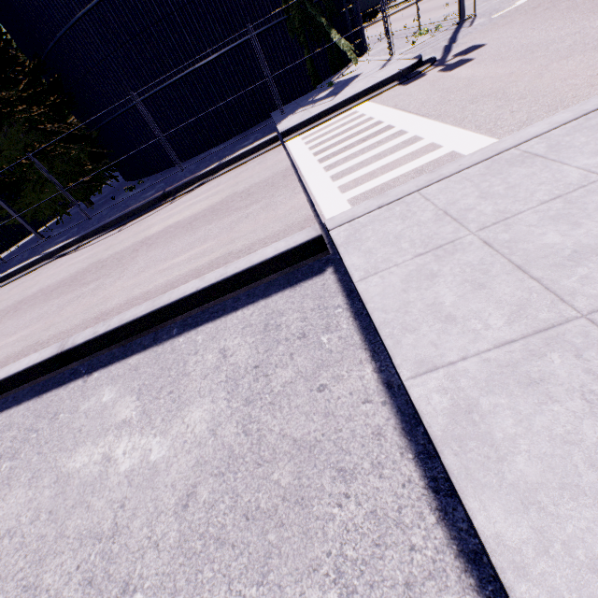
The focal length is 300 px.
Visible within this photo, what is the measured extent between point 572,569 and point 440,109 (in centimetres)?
760

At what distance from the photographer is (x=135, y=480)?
9.84 ft

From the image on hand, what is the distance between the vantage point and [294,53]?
13.5 meters

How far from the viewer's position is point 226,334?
164 inches

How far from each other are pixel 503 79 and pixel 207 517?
8.92m

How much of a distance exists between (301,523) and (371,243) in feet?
9.11

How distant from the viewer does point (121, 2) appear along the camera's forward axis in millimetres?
11328

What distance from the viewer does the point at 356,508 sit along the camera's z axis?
2.07 meters

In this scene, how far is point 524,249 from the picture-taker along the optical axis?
2570 mm

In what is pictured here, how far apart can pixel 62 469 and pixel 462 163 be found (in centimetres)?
628

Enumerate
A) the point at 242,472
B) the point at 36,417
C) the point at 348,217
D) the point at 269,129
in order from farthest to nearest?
the point at 269,129 > the point at 36,417 > the point at 348,217 > the point at 242,472

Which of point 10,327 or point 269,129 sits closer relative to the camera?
point 10,327

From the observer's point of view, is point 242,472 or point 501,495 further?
point 242,472

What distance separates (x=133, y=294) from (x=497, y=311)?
607cm

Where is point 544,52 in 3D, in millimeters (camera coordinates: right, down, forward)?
(5252, -5272, 6402)

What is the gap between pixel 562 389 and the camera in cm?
174

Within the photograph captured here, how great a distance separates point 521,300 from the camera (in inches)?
88.2

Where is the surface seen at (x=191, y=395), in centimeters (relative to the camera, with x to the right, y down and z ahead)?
(-129, 116, 358)

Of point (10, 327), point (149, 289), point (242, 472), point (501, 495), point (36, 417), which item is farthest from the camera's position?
point (10, 327)

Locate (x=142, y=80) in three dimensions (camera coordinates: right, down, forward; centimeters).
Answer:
(-679, -947, 1298)

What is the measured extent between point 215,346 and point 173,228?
17.3ft

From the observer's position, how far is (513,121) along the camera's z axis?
4789mm

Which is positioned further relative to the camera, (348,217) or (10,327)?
(10,327)
